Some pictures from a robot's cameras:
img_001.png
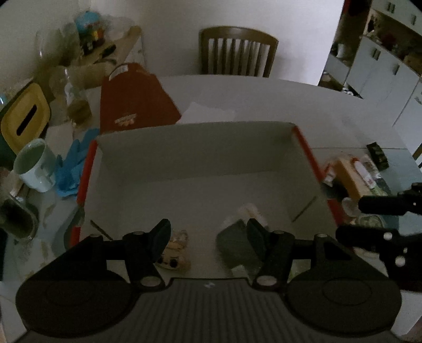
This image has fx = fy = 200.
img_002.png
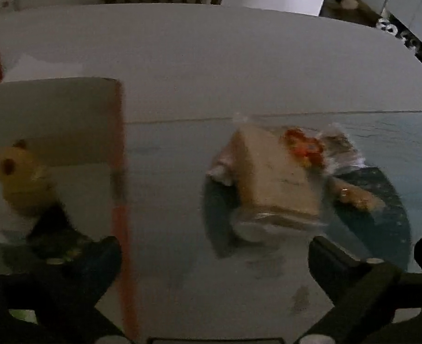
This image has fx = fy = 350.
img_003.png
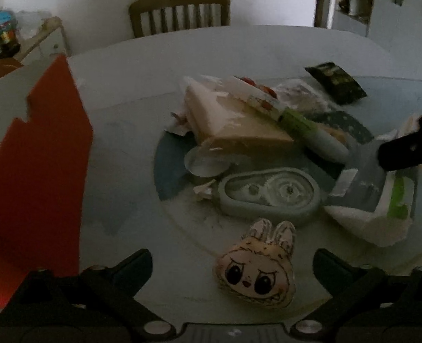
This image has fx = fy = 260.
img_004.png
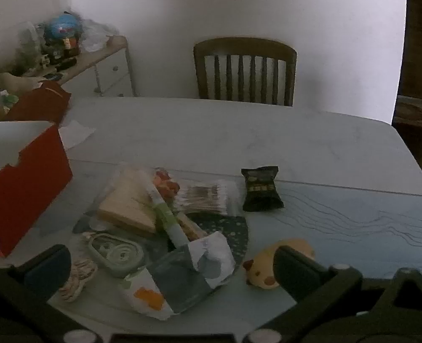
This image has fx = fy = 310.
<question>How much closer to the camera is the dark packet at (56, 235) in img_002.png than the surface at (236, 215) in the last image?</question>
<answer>165 mm</answer>
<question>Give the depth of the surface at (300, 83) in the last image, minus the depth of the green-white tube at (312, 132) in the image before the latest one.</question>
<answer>1127 mm</answer>
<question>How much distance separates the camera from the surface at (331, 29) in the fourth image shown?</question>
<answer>about 1177 mm</answer>
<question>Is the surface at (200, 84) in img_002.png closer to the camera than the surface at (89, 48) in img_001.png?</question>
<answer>yes</answer>
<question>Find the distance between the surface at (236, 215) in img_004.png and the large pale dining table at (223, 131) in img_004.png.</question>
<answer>about 245 mm</answer>
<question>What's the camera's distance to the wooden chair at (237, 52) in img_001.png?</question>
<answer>about 1045 mm</answer>
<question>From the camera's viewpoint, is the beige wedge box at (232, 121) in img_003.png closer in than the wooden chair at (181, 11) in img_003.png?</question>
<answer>yes</answer>
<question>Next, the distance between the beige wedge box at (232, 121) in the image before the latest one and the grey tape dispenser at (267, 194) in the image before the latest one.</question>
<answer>about 70 mm</answer>
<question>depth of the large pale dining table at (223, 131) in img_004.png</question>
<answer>about 635 mm</answer>
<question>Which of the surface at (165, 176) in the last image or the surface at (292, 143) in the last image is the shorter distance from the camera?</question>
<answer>the surface at (165, 176) in the last image</answer>
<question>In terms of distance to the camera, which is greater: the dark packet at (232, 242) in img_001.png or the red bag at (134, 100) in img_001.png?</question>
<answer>the red bag</answer>
